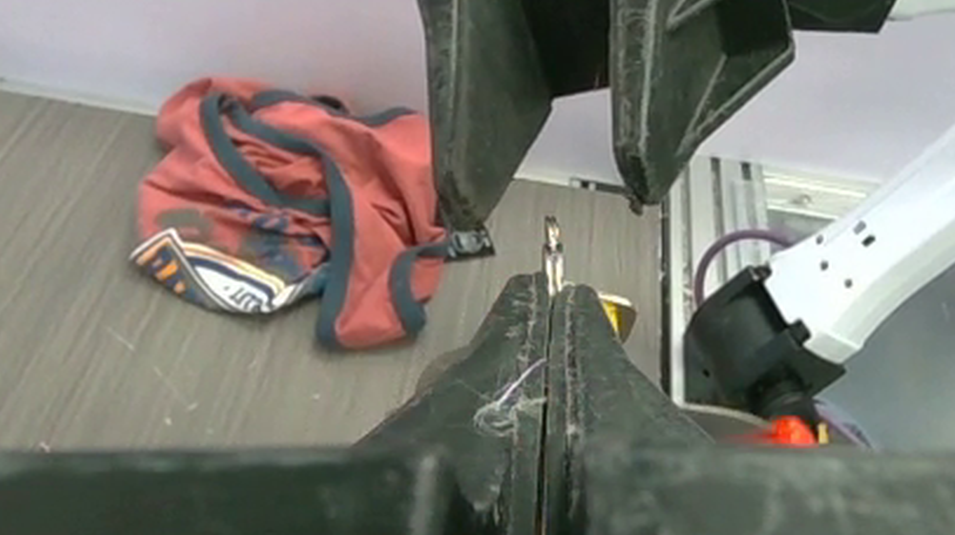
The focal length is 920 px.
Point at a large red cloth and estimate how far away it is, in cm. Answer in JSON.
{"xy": [282, 200], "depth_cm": 70.7}
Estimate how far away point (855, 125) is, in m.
0.852
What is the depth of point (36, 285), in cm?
66.5
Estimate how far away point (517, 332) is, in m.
0.116
